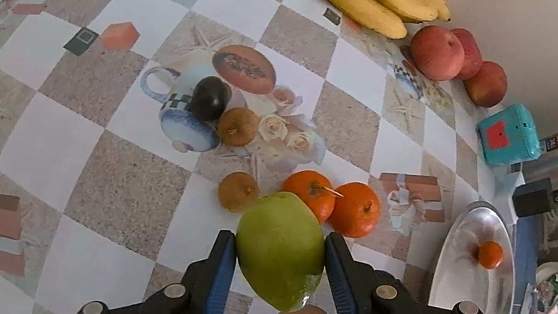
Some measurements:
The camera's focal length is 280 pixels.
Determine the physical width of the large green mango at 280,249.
About 4 centimetres.
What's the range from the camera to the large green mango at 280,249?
Approximately 10 centimetres.
